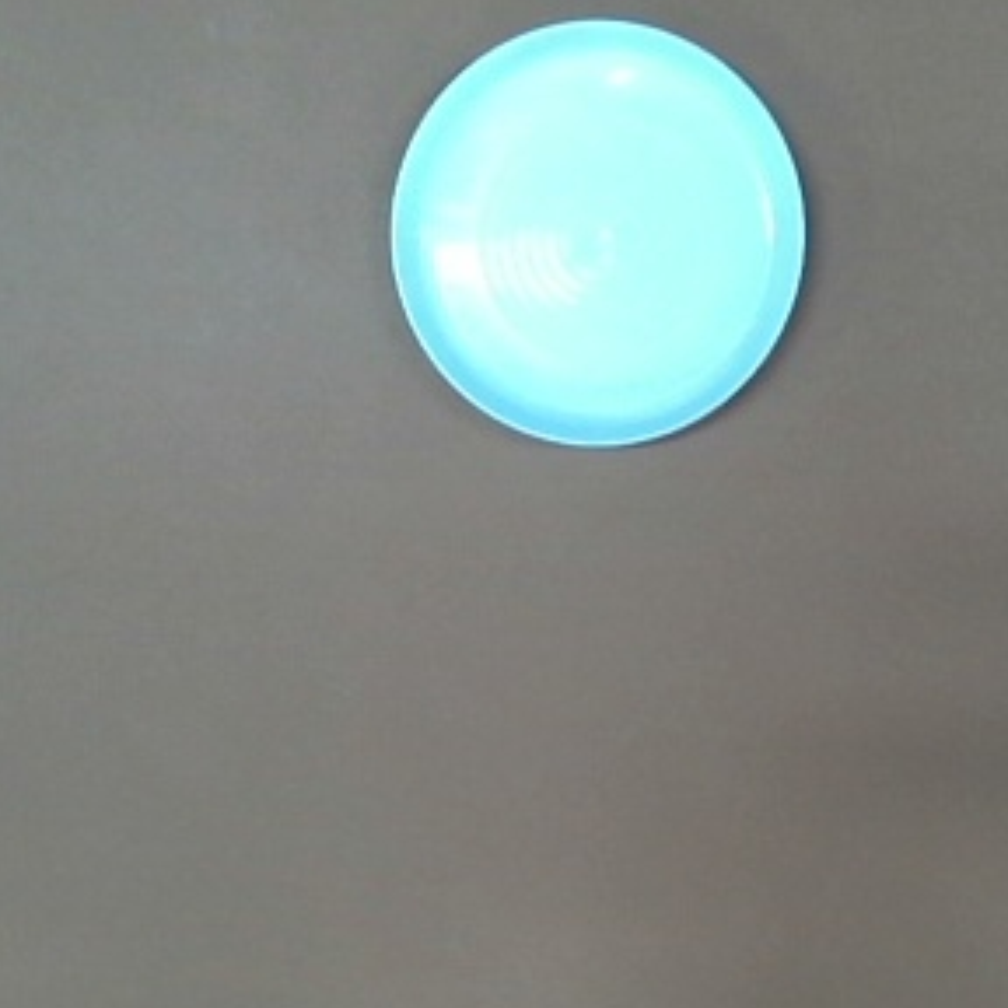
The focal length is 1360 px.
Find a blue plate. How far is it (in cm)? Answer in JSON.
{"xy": [596, 229], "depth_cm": 61.5}
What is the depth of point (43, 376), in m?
0.643
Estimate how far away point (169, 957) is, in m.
0.692
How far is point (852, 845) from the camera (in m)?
0.667
